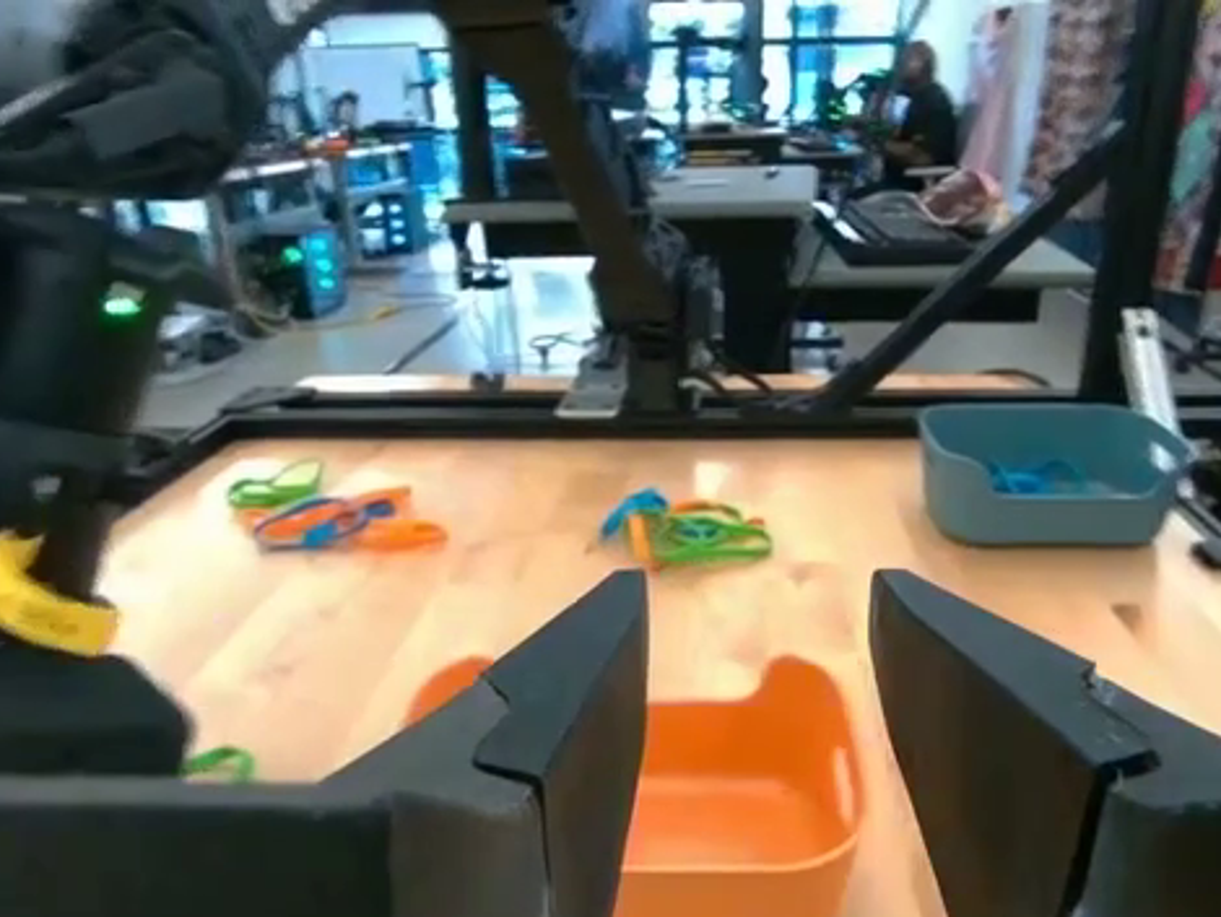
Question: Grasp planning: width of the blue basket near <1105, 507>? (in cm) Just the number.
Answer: 14.9

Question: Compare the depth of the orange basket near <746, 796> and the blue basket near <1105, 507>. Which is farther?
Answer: blue basket

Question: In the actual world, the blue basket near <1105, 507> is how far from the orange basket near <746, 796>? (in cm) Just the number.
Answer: 29.9

